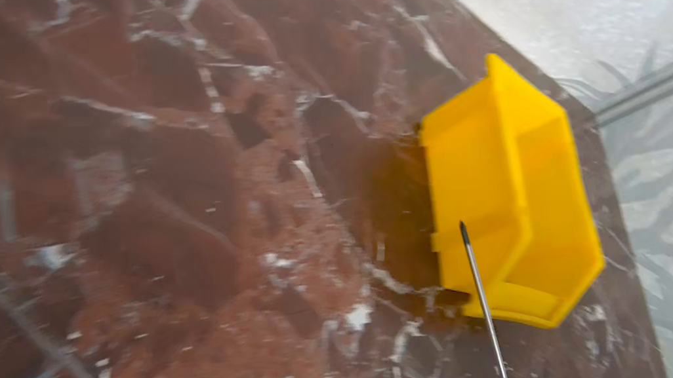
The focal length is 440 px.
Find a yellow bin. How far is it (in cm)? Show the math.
Pixel: (497, 137)
Edges: (475, 84), (537, 326)
Size in pixels = sqrt((537 - 475)^2 + (326 - 84)^2) = 250 px
Actual size ≈ 18.8 cm
Depth = focal length * actual size / size in pixels = 440 * 18.8 / 250 = 33.1 cm
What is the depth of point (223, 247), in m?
0.237
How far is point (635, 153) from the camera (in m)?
0.735
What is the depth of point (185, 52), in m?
0.257
